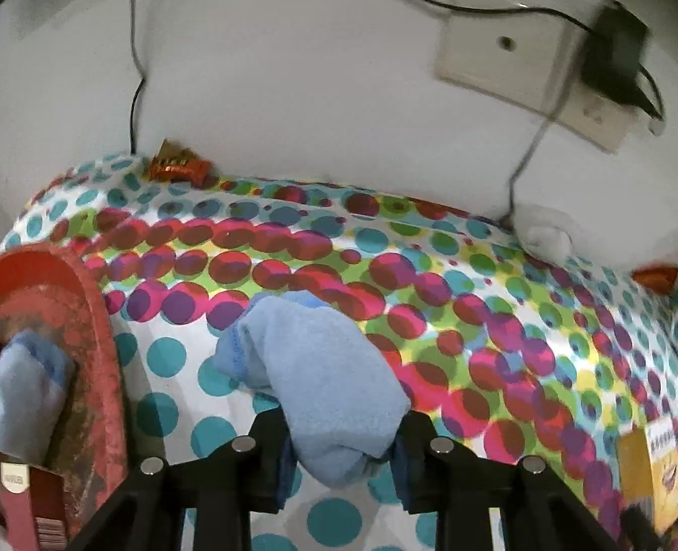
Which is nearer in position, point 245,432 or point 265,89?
point 245,432

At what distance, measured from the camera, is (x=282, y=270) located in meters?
0.200

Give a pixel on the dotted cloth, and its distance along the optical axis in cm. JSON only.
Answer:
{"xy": [297, 257], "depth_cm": 20.8}

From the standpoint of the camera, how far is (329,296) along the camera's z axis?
0.188 meters

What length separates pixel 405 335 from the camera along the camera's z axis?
17.5 cm

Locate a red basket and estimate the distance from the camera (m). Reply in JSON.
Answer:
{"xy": [90, 338], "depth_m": 0.148}

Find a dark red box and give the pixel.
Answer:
(25, 509)

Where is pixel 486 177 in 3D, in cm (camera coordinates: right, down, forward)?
(12.5, -8.5, 23.2)

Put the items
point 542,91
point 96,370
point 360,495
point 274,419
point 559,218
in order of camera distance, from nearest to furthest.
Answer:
1. point 274,419
2. point 360,495
3. point 96,370
4. point 542,91
5. point 559,218

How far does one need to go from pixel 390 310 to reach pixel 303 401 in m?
0.105

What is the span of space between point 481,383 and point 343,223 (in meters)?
0.150

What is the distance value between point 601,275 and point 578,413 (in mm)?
177

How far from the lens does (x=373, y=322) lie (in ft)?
0.584

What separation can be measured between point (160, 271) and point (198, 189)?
10.0 centimetres

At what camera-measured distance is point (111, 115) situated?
0.235 metres

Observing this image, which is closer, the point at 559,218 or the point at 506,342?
the point at 506,342

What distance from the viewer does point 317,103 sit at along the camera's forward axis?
0.218m

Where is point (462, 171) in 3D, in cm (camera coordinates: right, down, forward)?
(10.3, -8.9, 23.5)

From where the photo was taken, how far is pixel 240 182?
26.5 cm

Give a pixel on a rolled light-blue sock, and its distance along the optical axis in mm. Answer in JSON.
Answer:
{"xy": [319, 378], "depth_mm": 97}

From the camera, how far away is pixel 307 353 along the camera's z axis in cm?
10.7

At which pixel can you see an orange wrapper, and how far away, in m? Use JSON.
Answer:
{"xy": [178, 166], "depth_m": 0.255}
